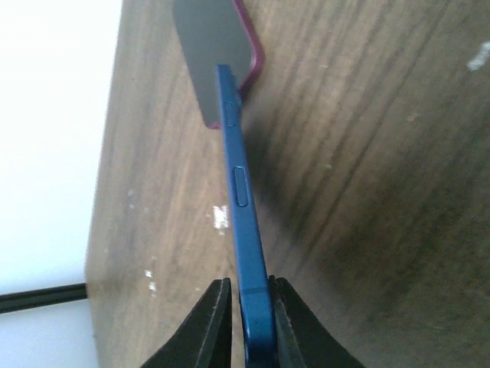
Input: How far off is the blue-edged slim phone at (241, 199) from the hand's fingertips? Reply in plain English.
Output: The blue-edged slim phone at (241, 199) sits 3.1 centimetres from the gripper's fingertips.
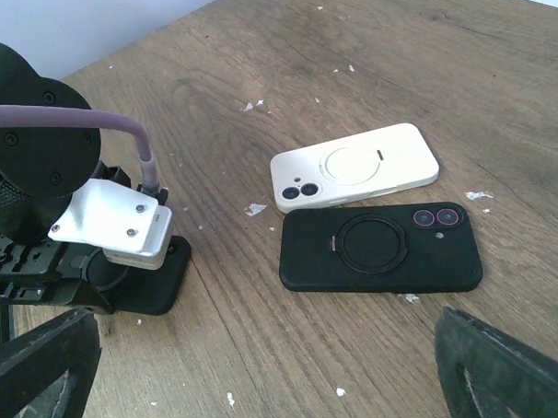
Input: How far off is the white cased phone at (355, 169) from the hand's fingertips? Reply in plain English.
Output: The white cased phone at (355, 169) sits 26.6 centimetres from the gripper's fingertips.
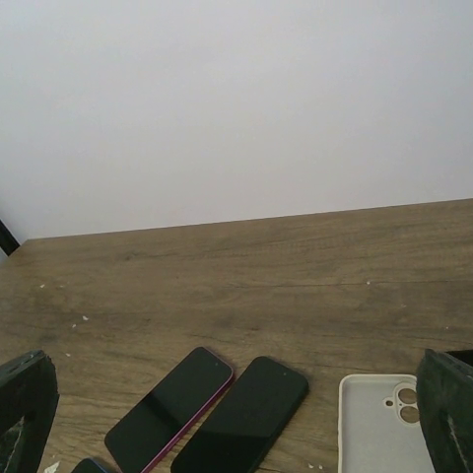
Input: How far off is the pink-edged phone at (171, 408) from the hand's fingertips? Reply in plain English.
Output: The pink-edged phone at (171, 408) sits 35.2 centimetres from the gripper's fingertips.
